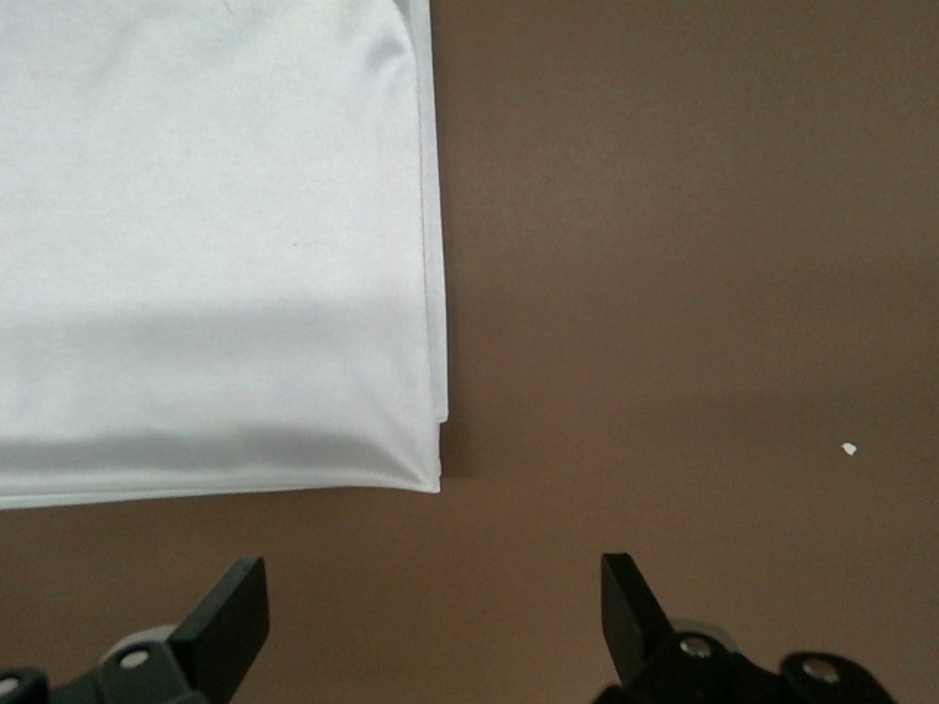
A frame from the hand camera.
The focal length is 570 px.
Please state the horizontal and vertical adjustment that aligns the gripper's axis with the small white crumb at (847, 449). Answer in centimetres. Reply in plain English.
It's 27.0 centimeters to the right and 3.2 centimeters down.
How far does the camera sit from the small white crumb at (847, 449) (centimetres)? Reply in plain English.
Estimated at 38.7 centimeters.
